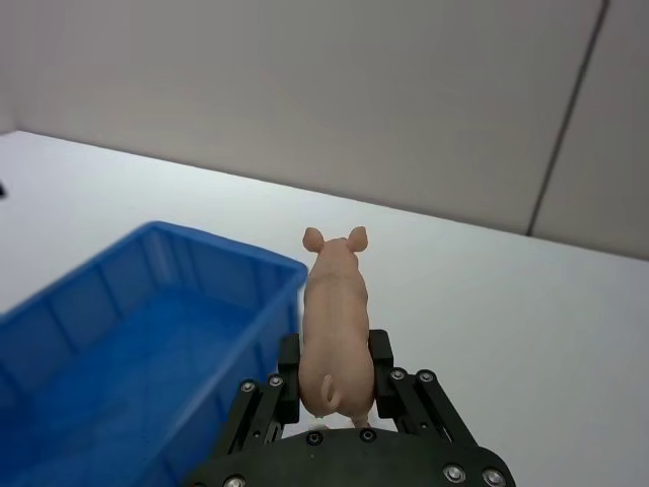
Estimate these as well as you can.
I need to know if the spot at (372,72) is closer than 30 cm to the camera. no
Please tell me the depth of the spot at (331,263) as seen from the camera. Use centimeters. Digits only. 17.8
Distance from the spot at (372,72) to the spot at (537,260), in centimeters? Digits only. 28.5
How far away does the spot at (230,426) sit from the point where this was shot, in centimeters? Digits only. 12.8
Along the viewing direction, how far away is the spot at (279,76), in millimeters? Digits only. 518
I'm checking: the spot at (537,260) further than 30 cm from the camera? yes
